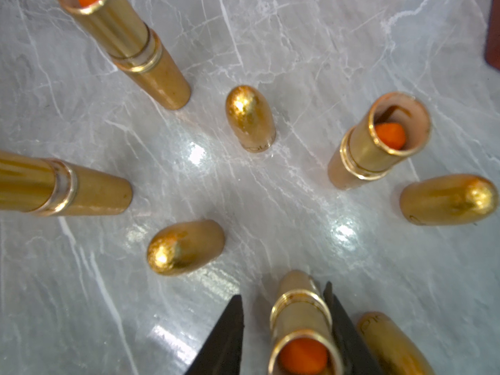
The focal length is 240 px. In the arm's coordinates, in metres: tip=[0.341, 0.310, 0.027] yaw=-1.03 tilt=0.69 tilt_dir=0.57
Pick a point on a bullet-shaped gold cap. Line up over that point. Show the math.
Bullet-shaped gold cap: pixel (186, 244)
Spot straight below the gripper: (285, 307)
Offset right in the picture ≈ -0.034 m
Offset up in the picture ≈ 0.024 m
Picture right, in the arm's axes = (cos(yaw), sin(yaw)) = (cos(-1.03), sin(-1.03)) = (0.515, -0.857)
Picture up, in the arm's axes = (-sin(yaw), cos(yaw)) = (0.857, 0.515)
Move = offset right × picture right + offset up × picture up = -0.034 × (0.515, -0.857) + 0.024 × (0.857, 0.515) = (0.003, 0.041) m
Goal = tip + move = (0.341, 0.310) + (0.003, 0.041) = (0.344, 0.351) m
Distance to move = √(0.003² + 0.041²) = 0.041 m
Lined up to begin with (within 0.02 m)? 0.041 ≥ 0.02, so no
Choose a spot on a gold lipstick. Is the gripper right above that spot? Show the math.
Gold lipstick: pixel (106, 16)
Spot straight below the gripper: (285, 307)
Offset right in the picture ≈ -0.055 m
Offset up in the picture ≈ 0.089 m
Picture right, in the arm's axes = (cos(yaw), sin(yaw)) = (cos(-1.03), sin(-1.03)) = (0.515, -0.857)
Picture up, in the arm's axes = (-sin(yaw), cos(yaw)) = (0.857, 0.515)
Move = offset right × picture right + offset up × picture up = -0.055 × (0.515, -0.857) + 0.089 × (0.857, 0.515) = (0.048, 0.093) m
Goal = tip + move = (0.341, 0.310) + (0.048, 0.093) = (0.389, 0.403) m
Distance to move = √(0.048² + 0.093²) = 0.105 m
Lined up (within 0.02 m)? 0.105 ≥ 0.02, so no
